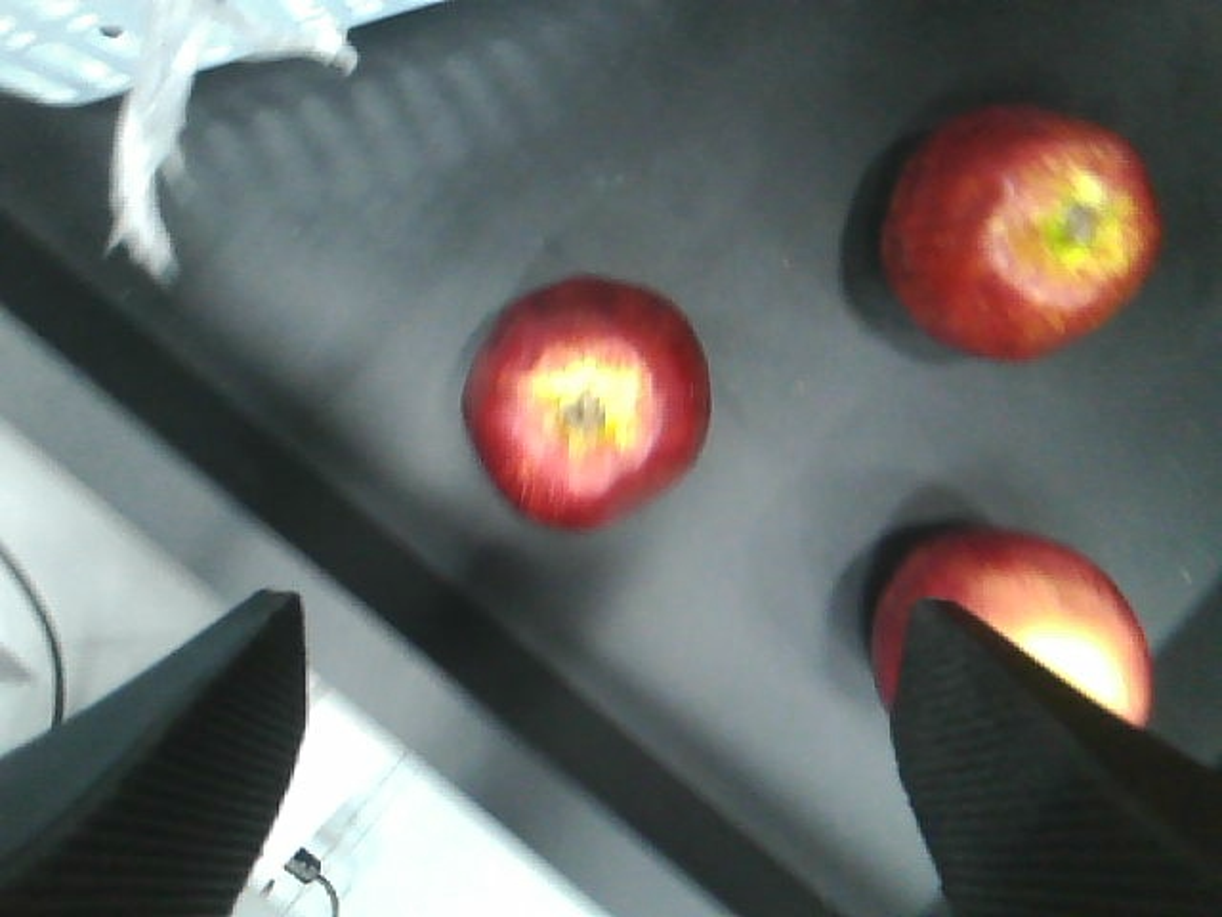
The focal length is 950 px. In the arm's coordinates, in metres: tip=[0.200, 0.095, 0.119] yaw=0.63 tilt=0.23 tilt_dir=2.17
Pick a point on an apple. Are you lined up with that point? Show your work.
Apple: at (1020, 228)
Spot straight below the gripper: (604, 465)
Offset right in the picture ≈ 0.113 m
Offset up in the picture ≈ 0.067 m
Picture right, in the arm's axes = (cos(yaw), sin(yaw)) = (cos(0.63), sin(0.63)) = (0.808, 0.589)
Picture up, in the arm's axes = (-sin(yaw), cos(yaw)) = (-0.589, 0.808)
Move = offset right · picture right + offset up · picture up = 0.113 · (0.808, 0.589) + 0.067 · (-0.589, 0.808) = (0.052, 0.121) m
New position = tip + move = (0.200, 0.095) + (0.052, 0.121) = (0.252, 0.216) m
Length of the move = √(0.052² + 0.121²) = 0.132 m
Lined up (within 0.02 m)? 0.132 ≥ 0.02, so no
